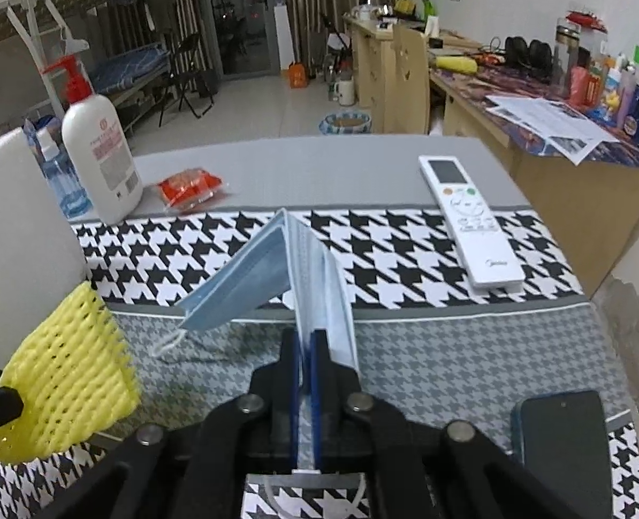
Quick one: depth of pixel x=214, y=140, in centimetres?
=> 219.4 cm
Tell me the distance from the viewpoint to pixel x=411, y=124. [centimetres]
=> 98.9 cm
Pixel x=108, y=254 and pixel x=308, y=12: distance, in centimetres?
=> 357.7 cm
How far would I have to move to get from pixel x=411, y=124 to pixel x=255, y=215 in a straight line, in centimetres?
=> 86.5 cm
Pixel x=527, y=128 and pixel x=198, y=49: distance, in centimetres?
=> 352.1 cm
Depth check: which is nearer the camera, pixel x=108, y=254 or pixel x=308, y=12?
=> Pixel x=108, y=254
